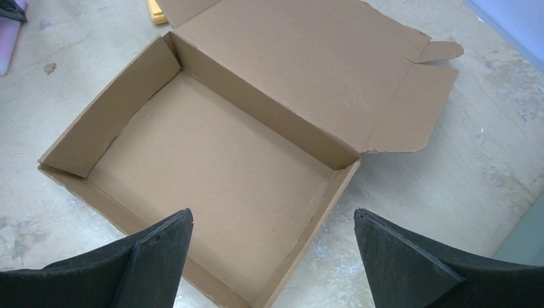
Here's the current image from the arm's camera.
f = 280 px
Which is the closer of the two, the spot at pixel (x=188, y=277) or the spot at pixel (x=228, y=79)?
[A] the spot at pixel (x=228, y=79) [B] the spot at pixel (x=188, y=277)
B

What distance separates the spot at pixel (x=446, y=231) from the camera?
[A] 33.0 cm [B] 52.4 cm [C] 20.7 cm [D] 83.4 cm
A

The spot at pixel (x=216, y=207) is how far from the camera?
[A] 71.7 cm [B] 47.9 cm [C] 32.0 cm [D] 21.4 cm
C

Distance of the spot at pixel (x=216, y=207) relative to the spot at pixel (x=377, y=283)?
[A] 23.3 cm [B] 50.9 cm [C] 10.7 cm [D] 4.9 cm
A

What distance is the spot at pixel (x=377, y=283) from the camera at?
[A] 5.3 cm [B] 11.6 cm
B

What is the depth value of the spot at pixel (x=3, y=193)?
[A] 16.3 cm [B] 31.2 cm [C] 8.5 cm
B

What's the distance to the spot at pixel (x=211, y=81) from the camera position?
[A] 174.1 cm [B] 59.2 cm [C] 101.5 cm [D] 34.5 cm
D

